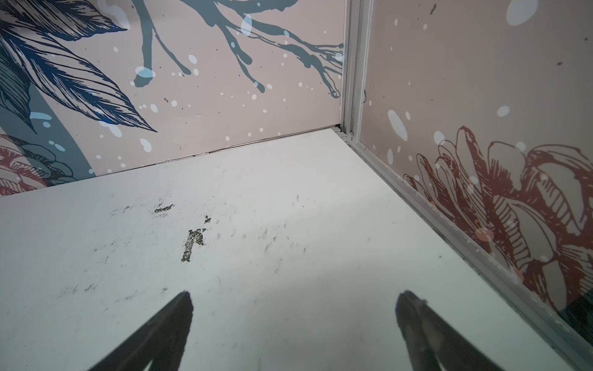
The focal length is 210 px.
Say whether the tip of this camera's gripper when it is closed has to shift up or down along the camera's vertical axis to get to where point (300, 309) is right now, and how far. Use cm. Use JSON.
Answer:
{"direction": "down", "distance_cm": 6.0}

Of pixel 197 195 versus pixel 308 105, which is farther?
pixel 308 105

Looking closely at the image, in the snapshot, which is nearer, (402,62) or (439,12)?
(439,12)

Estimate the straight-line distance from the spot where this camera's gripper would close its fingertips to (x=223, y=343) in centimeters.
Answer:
12.9

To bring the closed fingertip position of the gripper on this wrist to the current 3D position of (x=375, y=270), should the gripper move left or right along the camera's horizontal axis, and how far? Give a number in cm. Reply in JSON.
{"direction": "right", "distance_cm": 8.4}

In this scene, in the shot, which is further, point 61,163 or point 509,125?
point 61,163

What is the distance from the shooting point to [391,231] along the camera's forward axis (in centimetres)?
25.1

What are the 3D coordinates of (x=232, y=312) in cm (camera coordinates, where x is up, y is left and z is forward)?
(-11.5, 6.0, 19.5)

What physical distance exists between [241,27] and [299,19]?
0.364ft

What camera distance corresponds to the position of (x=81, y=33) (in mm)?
332

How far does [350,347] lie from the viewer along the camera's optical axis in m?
0.168

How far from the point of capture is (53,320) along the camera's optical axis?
20.2cm

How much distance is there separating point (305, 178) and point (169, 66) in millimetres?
318

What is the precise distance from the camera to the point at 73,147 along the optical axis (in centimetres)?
40.3

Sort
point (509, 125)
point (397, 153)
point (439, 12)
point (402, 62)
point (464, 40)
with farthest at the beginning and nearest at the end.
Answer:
point (397, 153)
point (402, 62)
point (439, 12)
point (464, 40)
point (509, 125)

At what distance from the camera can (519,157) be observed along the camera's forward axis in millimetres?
214

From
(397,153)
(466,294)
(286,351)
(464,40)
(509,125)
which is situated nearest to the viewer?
(286,351)

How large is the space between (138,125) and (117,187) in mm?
126

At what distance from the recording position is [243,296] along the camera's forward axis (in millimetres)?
206

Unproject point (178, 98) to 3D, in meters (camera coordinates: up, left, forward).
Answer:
(0.155, 0.233, 0.413)

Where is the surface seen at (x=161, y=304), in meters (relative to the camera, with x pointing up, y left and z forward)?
(-0.113, 0.133, 0.206)

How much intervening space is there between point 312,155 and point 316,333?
0.905ft

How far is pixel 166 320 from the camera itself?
7.6 cm

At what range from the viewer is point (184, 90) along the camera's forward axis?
40.8 cm

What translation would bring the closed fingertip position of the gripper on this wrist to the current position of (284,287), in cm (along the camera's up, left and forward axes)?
(-4.9, 1.1, 11.6)

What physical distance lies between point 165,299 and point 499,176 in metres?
0.383

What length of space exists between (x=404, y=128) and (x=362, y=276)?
0.862 feet
